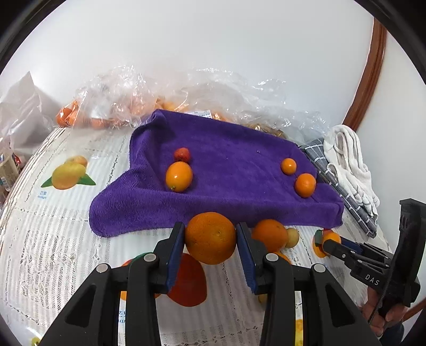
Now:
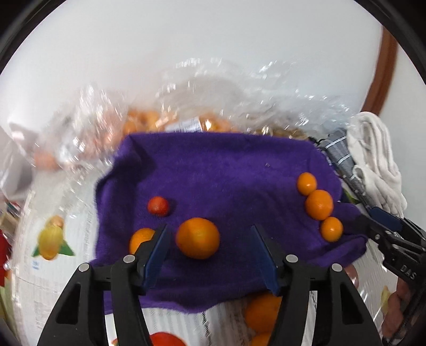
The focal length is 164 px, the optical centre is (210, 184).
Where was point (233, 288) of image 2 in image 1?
[245, 200]
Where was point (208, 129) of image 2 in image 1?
[216, 119]
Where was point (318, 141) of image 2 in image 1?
[299, 146]
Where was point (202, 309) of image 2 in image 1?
hidden
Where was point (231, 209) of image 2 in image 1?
[233, 169]
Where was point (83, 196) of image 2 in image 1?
[110, 146]
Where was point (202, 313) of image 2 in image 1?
hidden
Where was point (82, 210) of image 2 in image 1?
[108, 155]
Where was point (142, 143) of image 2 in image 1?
[168, 117]
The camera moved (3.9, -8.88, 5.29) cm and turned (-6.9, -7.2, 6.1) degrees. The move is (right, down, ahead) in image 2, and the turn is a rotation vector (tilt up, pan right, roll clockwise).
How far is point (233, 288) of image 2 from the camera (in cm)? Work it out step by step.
In image 1: (245, 200)
Lens distortion: too large to triangulate
Estimated depth ≈ 10.8 cm
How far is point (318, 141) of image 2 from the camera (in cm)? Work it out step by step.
In image 1: (299, 146)
Lens distortion: too large to triangulate
Estimated depth ≈ 32.7 cm
